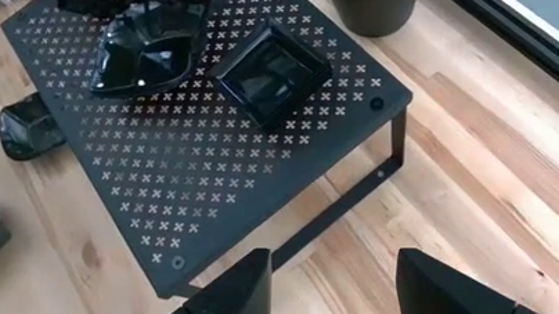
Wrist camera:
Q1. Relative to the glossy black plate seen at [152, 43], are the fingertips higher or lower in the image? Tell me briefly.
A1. In the image, the fingertips appear lower than the glossy black plate seen at [152, 43].

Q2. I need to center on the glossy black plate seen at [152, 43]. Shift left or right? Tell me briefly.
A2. Confirmed: left.

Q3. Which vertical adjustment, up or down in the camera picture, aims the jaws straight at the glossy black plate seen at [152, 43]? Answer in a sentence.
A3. Go up.

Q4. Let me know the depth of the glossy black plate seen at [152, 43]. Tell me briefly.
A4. Approximately 32.9 cm.

